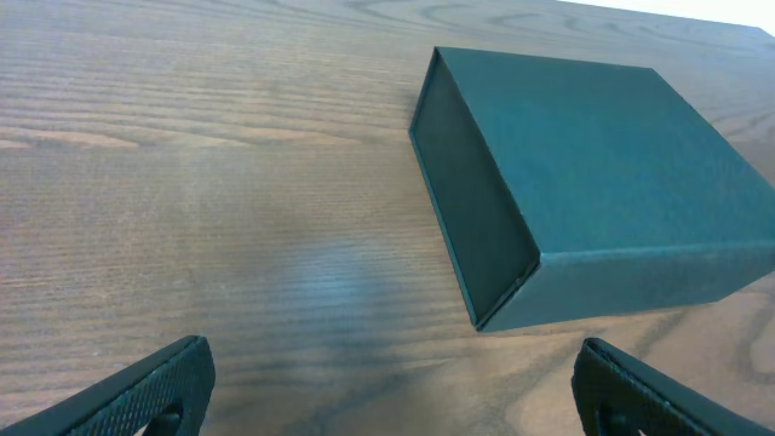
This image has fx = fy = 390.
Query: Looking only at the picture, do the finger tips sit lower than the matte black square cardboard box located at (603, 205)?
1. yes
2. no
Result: 1
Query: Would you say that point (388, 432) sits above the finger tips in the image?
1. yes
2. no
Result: 2
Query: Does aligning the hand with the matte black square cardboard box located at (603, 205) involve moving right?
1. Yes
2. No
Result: 1
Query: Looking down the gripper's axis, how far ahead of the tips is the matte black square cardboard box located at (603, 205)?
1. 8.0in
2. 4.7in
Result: 2
